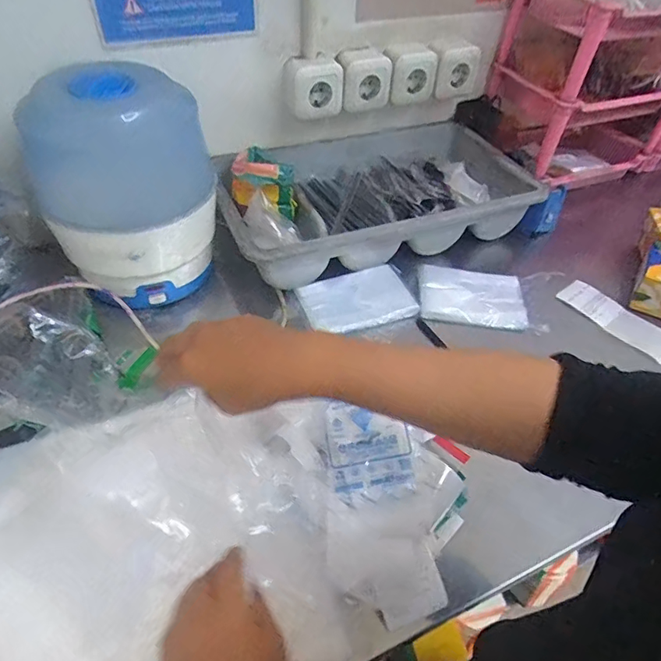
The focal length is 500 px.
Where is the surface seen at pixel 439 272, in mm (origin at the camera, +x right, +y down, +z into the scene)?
(165, -88, 755)

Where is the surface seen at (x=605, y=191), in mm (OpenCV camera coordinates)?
(612, -310, 1109)

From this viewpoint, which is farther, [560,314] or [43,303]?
[560,314]

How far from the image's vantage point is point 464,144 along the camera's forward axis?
834mm

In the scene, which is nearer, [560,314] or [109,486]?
[109,486]

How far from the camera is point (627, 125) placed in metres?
1.015

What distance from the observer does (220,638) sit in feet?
1.068

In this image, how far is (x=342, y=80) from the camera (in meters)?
0.729

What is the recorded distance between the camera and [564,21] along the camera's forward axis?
72.4 centimetres

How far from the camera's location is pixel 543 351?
709 millimetres

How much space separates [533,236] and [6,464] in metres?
0.836

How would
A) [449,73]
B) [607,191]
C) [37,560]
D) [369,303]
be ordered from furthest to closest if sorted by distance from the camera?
[607,191]
[449,73]
[369,303]
[37,560]

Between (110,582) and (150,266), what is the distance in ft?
1.163

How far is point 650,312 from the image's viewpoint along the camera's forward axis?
29.14 inches

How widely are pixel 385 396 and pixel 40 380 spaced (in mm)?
406

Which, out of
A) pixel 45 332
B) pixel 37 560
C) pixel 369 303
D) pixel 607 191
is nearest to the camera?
pixel 37 560

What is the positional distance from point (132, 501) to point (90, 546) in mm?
47

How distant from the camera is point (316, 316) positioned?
0.689m

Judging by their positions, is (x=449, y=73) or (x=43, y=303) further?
(x=449, y=73)

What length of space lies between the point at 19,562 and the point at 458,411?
0.378m

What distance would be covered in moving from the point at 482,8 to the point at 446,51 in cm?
12.1

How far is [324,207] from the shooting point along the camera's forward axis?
2.599ft

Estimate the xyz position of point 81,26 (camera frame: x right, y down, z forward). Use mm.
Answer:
(-297, -363, 594)
